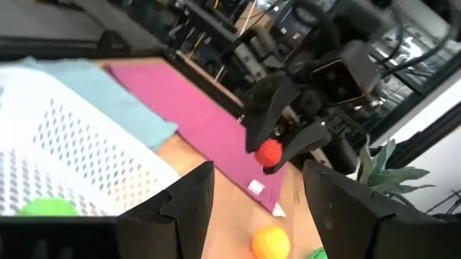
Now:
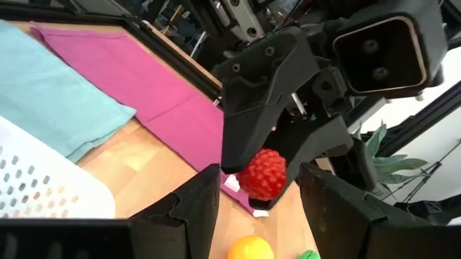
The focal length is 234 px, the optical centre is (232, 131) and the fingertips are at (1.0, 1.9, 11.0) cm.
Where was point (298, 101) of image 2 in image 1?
[294, 114]
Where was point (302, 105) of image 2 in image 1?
[298, 116]
